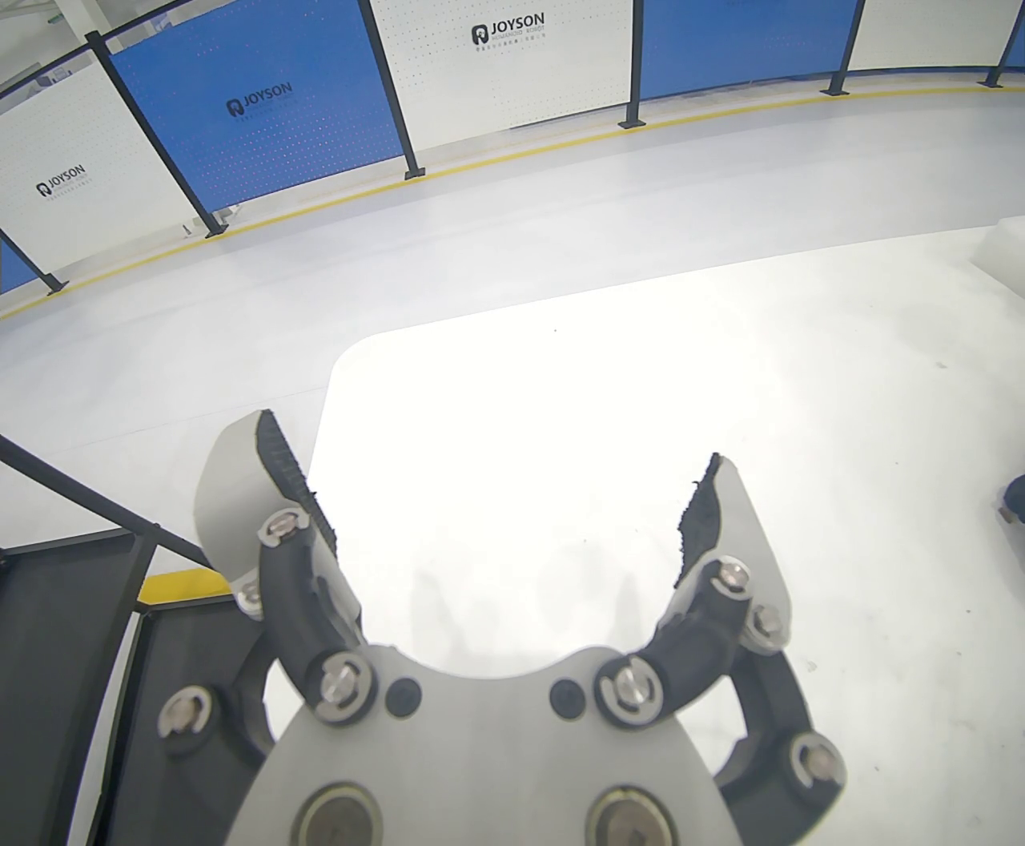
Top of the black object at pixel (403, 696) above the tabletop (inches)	6.9
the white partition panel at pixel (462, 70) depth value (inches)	80.5
